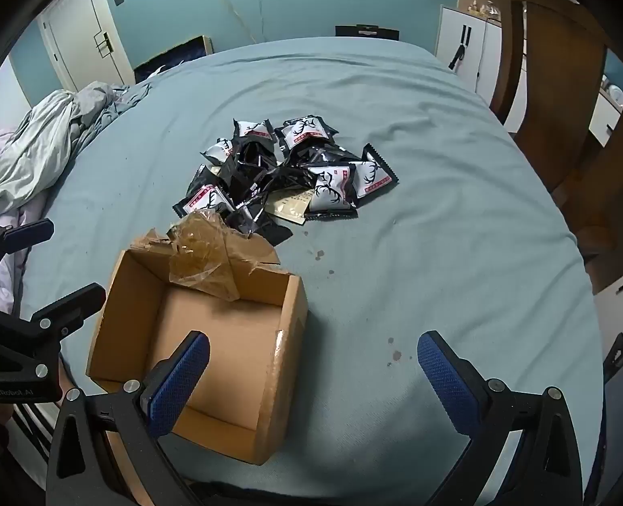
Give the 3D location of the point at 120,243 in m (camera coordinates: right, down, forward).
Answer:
(-0.273, -0.016, 0.279)

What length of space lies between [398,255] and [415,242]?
2.6 centimetres

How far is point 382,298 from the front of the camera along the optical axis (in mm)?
223

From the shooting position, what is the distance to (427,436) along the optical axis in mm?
156

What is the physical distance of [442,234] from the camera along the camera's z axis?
0.247m

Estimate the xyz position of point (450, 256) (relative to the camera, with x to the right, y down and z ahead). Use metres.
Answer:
(0.146, 0.003, 0.233)

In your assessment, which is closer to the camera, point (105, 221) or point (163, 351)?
point (163, 351)

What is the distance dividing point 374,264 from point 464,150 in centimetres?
25.6

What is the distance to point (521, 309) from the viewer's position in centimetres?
19.4

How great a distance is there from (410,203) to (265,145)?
0.201 metres

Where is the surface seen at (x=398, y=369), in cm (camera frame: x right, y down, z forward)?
(7.5, 10.1, 19.0)

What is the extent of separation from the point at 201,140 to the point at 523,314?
1.714 ft

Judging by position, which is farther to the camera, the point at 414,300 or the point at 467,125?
the point at 467,125

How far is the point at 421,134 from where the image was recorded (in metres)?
0.329

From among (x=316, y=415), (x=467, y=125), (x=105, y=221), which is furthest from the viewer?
(x=467, y=125)

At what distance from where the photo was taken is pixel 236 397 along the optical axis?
192 mm

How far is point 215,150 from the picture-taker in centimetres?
31.2

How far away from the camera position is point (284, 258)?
0.254 metres

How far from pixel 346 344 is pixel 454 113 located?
45.9 centimetres

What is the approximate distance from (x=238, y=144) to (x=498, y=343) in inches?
15.09

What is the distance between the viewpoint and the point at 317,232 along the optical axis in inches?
10.36

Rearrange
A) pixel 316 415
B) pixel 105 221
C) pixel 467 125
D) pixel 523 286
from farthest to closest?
pixel 467 125 → pixel 105 221 → pixel 523 286 → pixel 316 415

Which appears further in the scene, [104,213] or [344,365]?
[104,213]
